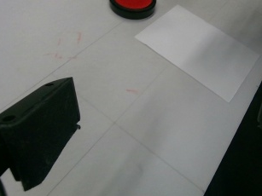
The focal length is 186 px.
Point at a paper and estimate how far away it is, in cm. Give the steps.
Pixel: (197, 51)
Edges: (158, 19), (244, 79)
Span in pixels = √((244 - 158)² + (79 - 19)²) = 105 px
Real span ≈ 14.6 cm
Depth = focal length × real span / span in pixels = 186 × 14.6 / 105 = 25.9 cm
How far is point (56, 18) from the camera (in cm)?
24.2
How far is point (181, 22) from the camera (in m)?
0.274
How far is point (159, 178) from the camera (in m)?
0.168
